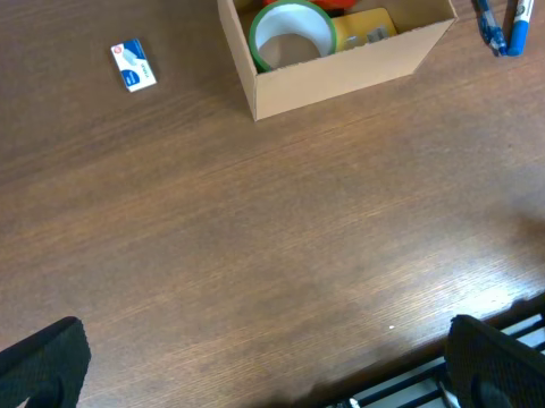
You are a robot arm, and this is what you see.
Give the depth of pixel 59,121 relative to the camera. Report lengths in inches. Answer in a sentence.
It's about 15.8 inches away.
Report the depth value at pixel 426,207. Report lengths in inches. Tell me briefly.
Roughly 15.7 inches from the viewpoint.
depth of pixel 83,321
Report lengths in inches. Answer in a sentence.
It's 14.6 inches away.
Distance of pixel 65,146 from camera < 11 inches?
nope
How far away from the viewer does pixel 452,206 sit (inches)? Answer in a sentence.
It's about 15.8 inches away.
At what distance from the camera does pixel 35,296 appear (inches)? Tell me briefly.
About 14.7 inches from the camera.
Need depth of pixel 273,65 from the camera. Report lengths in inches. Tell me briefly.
Estimated at 16.4 inches.
